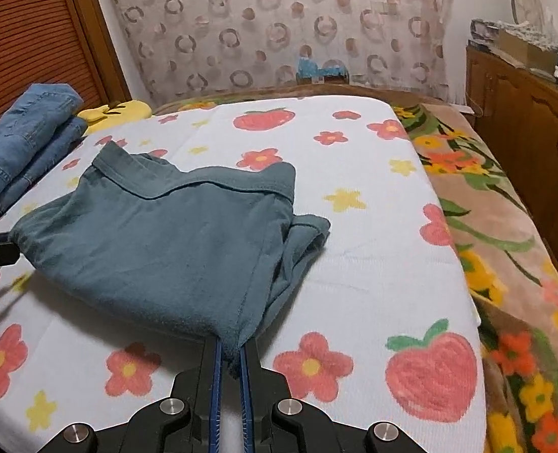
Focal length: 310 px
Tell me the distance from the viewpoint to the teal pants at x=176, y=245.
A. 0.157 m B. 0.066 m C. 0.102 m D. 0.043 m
A
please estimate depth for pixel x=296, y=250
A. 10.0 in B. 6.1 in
B
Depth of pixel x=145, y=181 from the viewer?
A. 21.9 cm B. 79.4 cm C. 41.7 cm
A
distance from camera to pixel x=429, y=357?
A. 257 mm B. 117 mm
B
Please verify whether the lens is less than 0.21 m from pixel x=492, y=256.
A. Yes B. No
B
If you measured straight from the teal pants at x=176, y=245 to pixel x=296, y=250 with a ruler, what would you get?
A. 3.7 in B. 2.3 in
B
